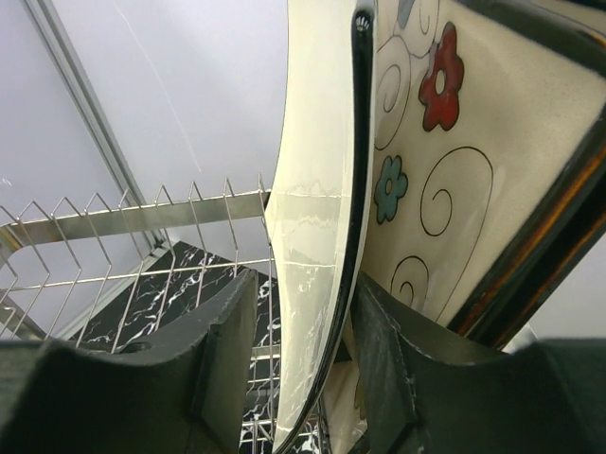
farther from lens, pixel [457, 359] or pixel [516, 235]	pixel [516, 235]
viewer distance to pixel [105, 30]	54.8cm
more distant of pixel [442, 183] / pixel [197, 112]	pixel [197, 112]
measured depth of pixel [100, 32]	55.7cm
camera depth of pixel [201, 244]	84.0cm
